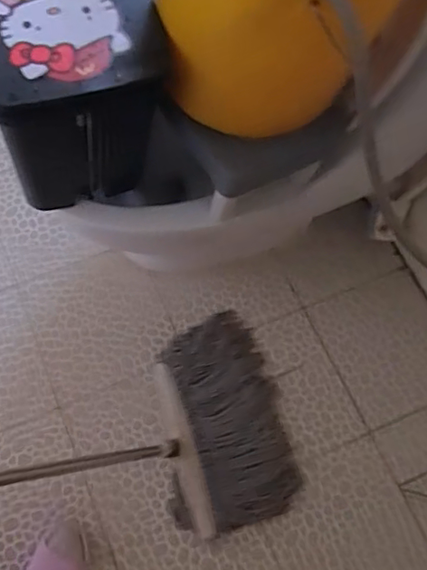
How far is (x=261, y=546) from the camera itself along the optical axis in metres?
1.175

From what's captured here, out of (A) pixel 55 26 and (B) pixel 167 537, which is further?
(B) pixel 167 537

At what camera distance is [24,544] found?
107.6cm

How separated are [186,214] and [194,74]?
258 mm

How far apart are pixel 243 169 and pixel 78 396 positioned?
673 millimetres

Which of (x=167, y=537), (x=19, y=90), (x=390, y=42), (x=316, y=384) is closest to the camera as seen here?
(x=19, y=90)

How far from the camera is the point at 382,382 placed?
1.332 m

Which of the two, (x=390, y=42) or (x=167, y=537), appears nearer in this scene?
(x=390, y=42)

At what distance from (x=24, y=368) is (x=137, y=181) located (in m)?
0.548

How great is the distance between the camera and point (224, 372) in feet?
4.048

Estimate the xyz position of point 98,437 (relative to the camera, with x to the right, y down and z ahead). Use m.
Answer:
(-0.255, 0.327, 1.171)

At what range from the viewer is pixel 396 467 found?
1.278 meters

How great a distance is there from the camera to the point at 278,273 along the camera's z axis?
136.8 centimetres

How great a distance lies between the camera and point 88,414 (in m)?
1.182

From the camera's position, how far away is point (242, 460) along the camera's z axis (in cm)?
118.1

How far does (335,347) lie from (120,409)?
51.8 centimetres

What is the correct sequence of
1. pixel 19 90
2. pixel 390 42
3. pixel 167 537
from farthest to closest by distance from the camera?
pixel 167 537 → pixel 390 42 → pixel 19 90

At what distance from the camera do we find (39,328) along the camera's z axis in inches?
48.30

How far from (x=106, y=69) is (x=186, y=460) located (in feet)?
2.736

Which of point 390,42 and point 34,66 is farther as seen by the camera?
point 390,42

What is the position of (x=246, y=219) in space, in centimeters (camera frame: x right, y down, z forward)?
(5.1, -11.5, 95.7)

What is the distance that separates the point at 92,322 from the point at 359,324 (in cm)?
63.0

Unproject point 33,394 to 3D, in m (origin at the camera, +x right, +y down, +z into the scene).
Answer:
(-0.402, 0.240, 1.176)
